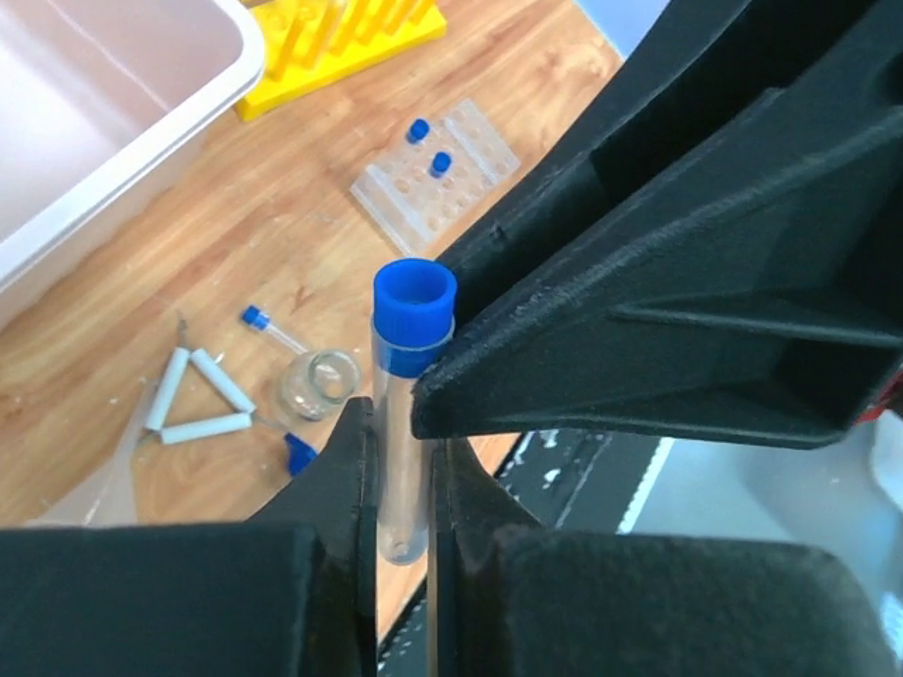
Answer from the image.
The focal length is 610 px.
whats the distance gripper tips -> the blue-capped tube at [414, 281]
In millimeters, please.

60 mm away.

